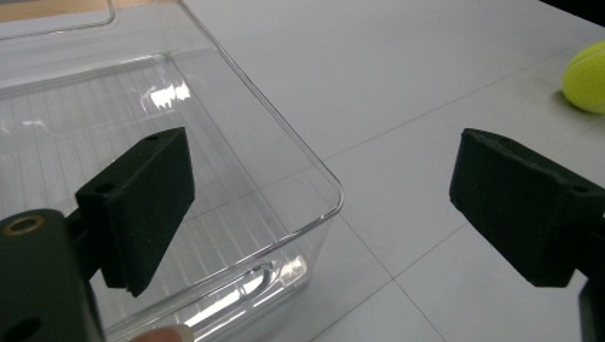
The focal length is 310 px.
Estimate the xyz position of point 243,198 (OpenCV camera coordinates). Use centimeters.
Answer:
(-3.7, 1.7, 19.2)

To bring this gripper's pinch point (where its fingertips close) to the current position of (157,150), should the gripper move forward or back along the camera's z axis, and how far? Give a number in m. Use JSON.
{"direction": "back", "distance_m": 0.028}

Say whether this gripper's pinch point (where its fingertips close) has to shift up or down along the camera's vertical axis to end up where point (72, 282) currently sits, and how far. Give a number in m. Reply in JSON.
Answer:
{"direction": "down", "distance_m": 0.022}

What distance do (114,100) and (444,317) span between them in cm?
26.3

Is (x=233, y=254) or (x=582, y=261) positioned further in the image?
(x=233, y=254)

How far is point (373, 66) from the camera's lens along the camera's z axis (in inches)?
12.47

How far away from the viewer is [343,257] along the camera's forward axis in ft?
0.584

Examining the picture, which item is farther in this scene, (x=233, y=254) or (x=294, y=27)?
(x=294, y=27)

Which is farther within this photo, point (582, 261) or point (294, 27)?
point (294, 27)

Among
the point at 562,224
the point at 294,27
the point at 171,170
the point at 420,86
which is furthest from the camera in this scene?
the point at 294,27

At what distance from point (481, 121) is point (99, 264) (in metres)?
0.302

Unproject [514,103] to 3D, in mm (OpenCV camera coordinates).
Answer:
(211, -68, 306)

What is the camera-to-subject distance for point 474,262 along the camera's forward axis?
0.187m

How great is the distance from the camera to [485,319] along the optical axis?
16.6 cm

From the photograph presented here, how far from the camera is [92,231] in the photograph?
64 millimetres

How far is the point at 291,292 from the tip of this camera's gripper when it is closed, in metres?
0.088

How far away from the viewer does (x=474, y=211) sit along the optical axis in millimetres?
88

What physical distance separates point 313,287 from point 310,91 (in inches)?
6.76

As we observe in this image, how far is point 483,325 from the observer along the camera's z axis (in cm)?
16.4

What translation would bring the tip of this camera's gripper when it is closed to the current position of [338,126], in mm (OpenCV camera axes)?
(25, -32, 142)

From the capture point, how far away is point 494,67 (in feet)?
1.143

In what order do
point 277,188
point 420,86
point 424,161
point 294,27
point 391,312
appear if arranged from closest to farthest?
point 391,312 < point 277,188 < point 424,161 < point 420,86 < point 294,27

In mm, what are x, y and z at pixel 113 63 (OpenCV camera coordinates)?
(-158, -90, 257)

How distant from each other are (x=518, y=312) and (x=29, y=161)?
30.0 centimetres

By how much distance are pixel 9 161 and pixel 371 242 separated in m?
0.223

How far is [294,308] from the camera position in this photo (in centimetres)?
15.8

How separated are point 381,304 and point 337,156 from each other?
10.6 centimetres
